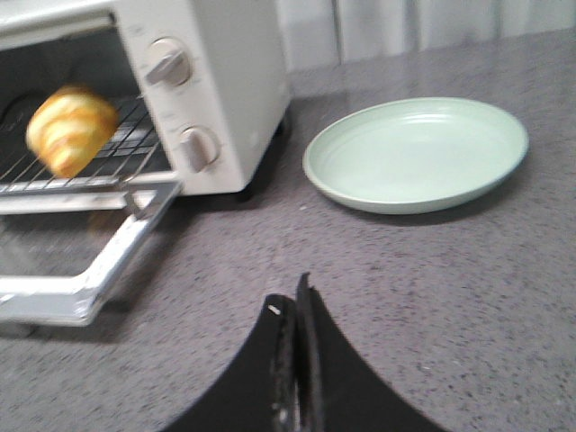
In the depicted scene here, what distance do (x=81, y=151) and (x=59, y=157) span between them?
0.019m

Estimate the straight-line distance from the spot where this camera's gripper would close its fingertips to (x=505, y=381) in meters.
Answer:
0.180

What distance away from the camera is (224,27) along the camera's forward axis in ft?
1.222

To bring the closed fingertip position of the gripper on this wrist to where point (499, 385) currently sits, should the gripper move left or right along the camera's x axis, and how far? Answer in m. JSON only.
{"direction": "right", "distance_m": 0.111}

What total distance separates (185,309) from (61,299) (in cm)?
8.8

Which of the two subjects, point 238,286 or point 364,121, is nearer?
point 238,286

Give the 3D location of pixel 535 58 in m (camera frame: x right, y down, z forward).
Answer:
(0.328, -0.193, 0.586)

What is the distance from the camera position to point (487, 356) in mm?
254

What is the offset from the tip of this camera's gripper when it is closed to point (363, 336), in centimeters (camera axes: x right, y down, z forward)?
(4.7, 5.1, 16.7)

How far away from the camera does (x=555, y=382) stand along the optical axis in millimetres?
234

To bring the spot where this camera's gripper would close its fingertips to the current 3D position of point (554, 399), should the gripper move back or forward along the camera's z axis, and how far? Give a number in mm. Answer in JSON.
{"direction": "forward", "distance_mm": 110}

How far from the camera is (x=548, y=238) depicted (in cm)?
31.8

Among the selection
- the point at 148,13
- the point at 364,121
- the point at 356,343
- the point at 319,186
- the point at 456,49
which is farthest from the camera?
the point at 456,49

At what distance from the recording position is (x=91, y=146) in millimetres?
409

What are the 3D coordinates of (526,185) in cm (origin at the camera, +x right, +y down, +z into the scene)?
(20.1, -1.6, 37.2)

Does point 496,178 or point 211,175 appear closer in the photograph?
point 496,178

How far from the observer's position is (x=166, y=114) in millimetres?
377

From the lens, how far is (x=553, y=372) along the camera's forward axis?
0.238 metres

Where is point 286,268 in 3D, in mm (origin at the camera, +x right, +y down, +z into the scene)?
(1, 50, 352)

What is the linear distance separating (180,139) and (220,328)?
6.64 inches

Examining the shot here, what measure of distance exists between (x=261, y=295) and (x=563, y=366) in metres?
0.193

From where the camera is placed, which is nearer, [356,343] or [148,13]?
[356,343]

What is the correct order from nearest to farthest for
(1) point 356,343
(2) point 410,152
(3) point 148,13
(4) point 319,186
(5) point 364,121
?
1. (1) point 356,343
2. (3) point 148,13
3. (4) point 319,186
4. (2) point 410,152
5. (5) point 364,121

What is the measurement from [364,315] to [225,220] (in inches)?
7.13

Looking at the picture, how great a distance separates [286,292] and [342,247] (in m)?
0.062

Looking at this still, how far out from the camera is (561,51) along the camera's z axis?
58.4 cm

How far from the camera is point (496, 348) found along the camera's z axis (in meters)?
0.257
